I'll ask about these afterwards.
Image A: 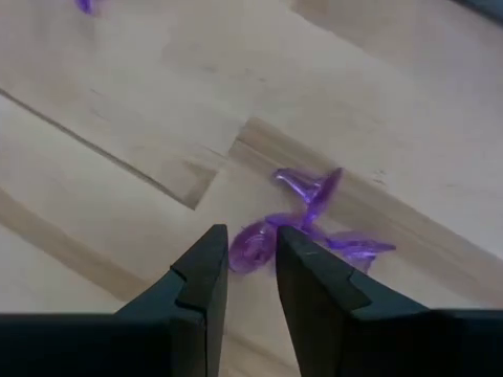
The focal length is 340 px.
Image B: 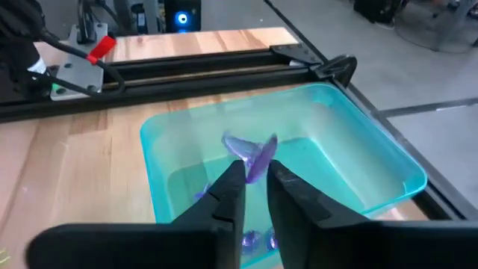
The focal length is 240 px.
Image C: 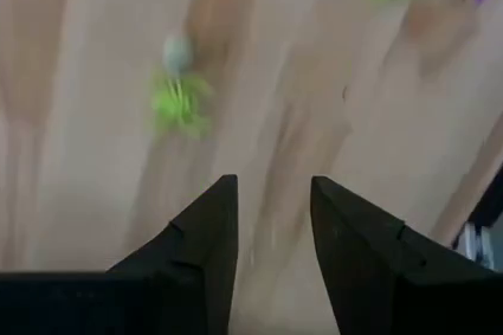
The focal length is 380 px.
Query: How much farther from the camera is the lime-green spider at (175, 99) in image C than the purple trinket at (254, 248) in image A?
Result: 34mm.
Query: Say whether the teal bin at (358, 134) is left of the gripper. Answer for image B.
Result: Nope.
